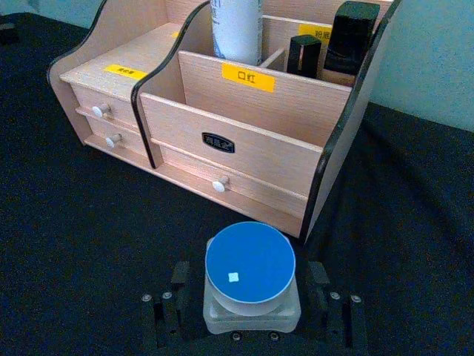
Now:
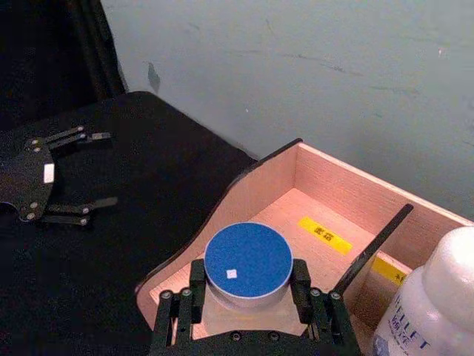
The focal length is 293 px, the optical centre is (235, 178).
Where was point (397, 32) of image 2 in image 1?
out of view
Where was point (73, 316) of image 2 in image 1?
out of view
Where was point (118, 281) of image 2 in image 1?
[35, 126]
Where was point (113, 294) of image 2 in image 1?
[33, 133]
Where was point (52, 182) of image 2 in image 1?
out of view
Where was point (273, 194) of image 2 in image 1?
[150, 23]
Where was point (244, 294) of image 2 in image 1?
moved
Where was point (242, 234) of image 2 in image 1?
moved
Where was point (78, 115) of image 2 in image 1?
out of view
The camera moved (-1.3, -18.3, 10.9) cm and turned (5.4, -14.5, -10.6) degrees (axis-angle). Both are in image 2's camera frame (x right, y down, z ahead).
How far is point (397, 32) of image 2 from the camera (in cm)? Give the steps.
In image 1: out of view, so can't triangulate
Estimated depth ≈ 24.1 cm
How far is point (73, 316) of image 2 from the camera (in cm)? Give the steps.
In image 1: out of view, so can't triangulate
Estimated depth ≈ 29.8 cm
